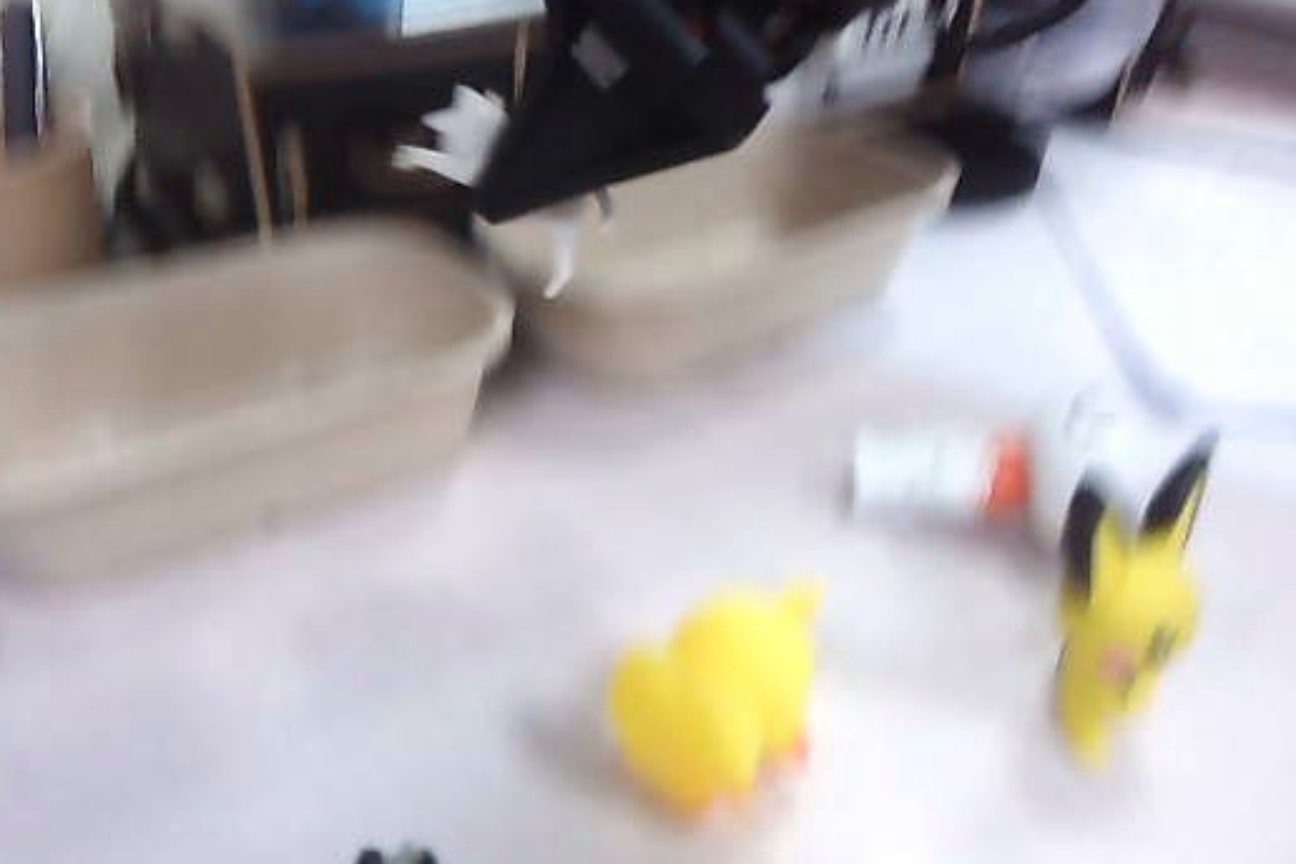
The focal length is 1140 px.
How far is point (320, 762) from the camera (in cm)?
27.7
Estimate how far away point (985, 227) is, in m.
0.517
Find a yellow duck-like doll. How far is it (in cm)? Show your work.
Location: (707, 707)
Edge pixels: (715, 596), (715, 804)
Size in the image = 804 - 596 = 208 px
Actual size: about 4.6 cm
Distance = focal length * actual size / size in the image = 1140 * 4.6 / 208 = 25.2 cm
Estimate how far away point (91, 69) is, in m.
0.563
